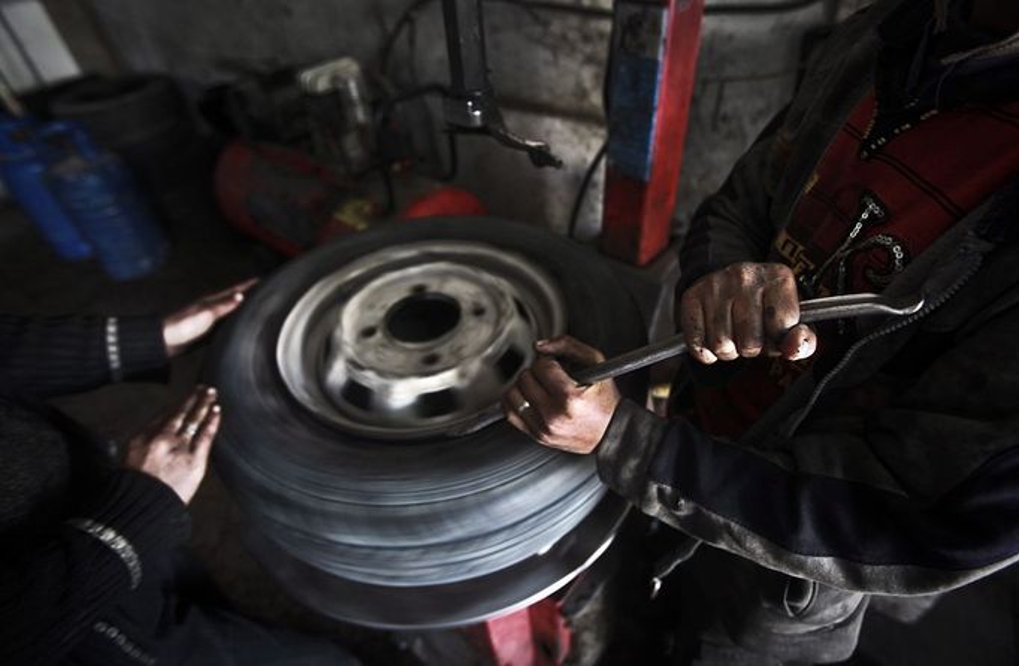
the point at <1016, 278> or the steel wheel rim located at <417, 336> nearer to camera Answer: The point at <1016, 278> is closer.
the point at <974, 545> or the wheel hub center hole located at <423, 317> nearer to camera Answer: The point at <974, 545> is closer.
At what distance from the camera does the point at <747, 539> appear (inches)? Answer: Somewhere near 26.8in.
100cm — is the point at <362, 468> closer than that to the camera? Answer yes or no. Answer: yes
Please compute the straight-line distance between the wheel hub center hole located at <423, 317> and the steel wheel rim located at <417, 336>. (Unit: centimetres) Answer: 4.1cm or so.
